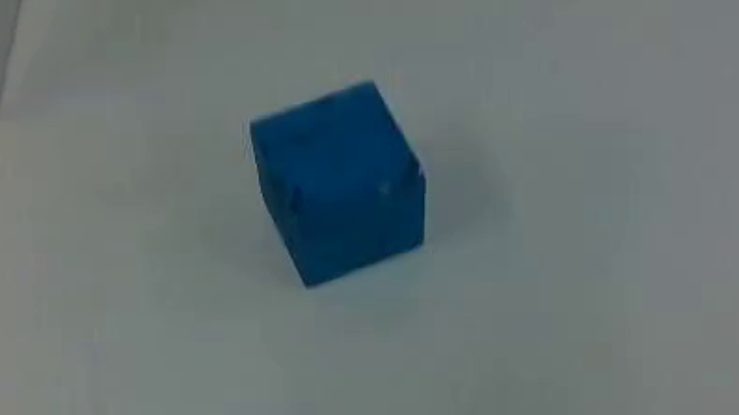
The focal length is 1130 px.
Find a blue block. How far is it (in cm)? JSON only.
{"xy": [335, 181], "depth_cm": 39.7}
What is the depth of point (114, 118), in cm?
48.0
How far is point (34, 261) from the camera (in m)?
0.447
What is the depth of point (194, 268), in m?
0.443
